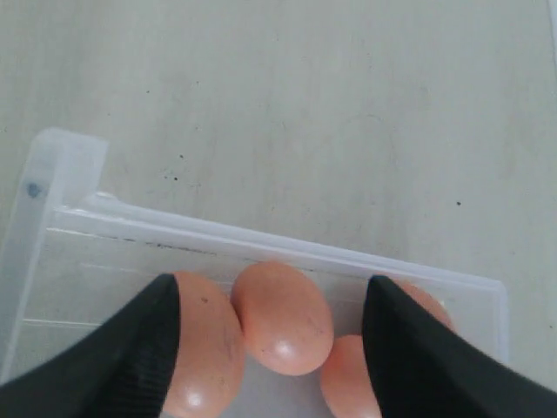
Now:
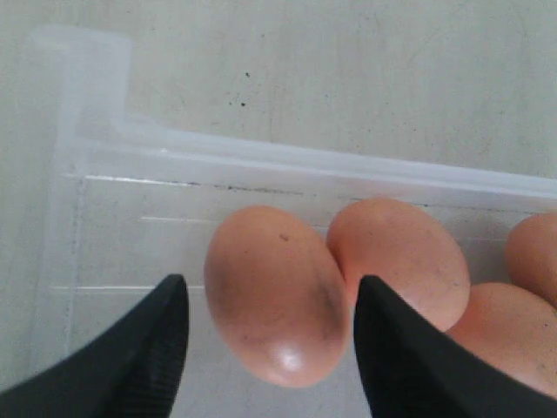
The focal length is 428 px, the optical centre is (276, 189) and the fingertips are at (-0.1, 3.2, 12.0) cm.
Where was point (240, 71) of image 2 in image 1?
[176, 153]
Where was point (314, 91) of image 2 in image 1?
[233, 173]
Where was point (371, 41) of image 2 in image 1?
[279, 141]
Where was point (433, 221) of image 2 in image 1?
[313, 284]
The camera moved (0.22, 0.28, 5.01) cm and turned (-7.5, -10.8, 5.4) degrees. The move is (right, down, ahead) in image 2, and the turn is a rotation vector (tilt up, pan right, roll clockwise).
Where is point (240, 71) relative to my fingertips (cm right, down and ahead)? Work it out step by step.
In image 1: (176, 153)
Lens distortion: small
With the camera's turn undone = (176, 153) rotated by (7.5, 10.8, -5.4) degrees = (252, 103)
Parallax in y = 103 - 71 = 32 px
Pixels from centre = 103 - 189 = -86 px
Depth = (focal length · move down - pixels from centre · move ahead) / parallax = (428 · 0.28 - (-86) · 5.01) / 32 = (119.84 - (-430.86)) / 32 = 550.7 / 32 = 17.2 cm
Right of the camera = (x - centre x) · depth / focal length = (240 - 276) · 17.2 / 428 = -1.4 cm
Down from the camera = (y - centre y) · depth / focal length = (71 - 189) · 17.2 / 428 = -4.7 cm
Offset = (right, down, depth) - fingertips = (-1.4, -4.7, 17.2) - (-0.1, 3.2, 12.0) = (-1.3, -7.9, 5.2) cm
Between the fingers? no
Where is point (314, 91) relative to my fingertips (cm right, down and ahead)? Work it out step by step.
In image 1: (233, 173)
Lens distortion: small
With the camera's turn undone = (233, 173) rotated by (7.5, 10.8, -5.4) degrees = (310, 117)
Parallax in y = 117 - 91 = 26 px
Pixels from centre = 117 - 189 = -72 px
Depth = (focal length · move down - pixels from centre · move ahead) / parallax = (428 · 0.28 - (-72) · 5.01) / 26 = (119.84 - (-360.72)) / 26 = 480.56 / 26 = 18.5 cm
Right of the camera = (x - centre x) · depth / focal length = (314 - 276) · 18.5 / 428 = 1.6 cm
Down from the camera = (y - centre y) · depth / focal length = (91 - 189) · 18.5 / 428 = -4.2 cm
Offset = (right, down, depth) - fingertips = (1.6, -4.2, 18.5) - (-0.1, 3.2, 12.0) = (1.7, -7.4, 6.5) cm
Between the fingers? no
